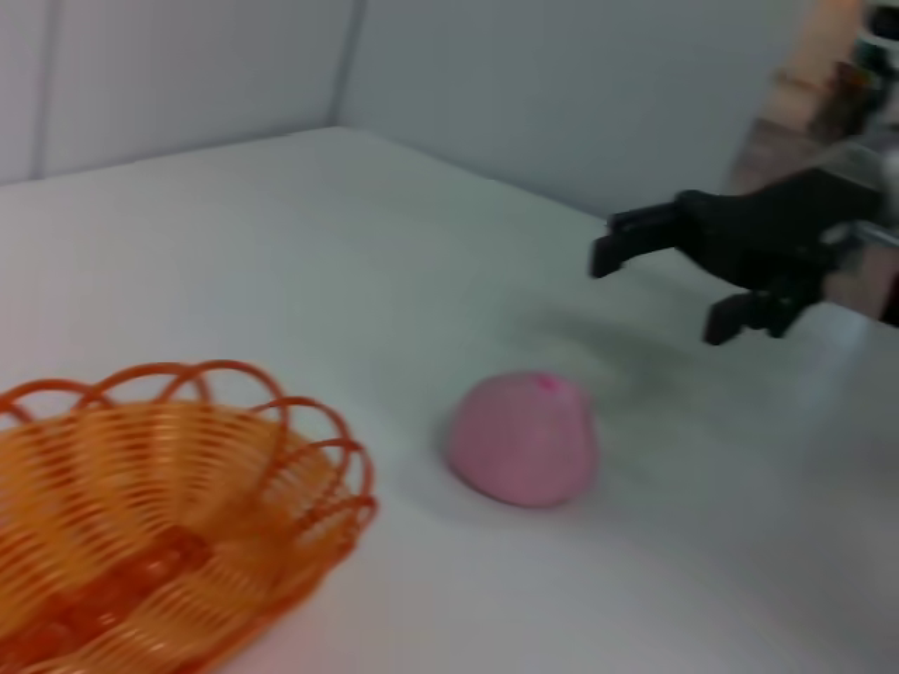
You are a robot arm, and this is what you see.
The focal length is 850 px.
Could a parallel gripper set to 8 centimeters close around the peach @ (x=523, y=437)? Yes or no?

yes

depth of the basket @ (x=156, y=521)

around 11.0 inches

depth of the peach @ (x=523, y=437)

around 13.0 inches

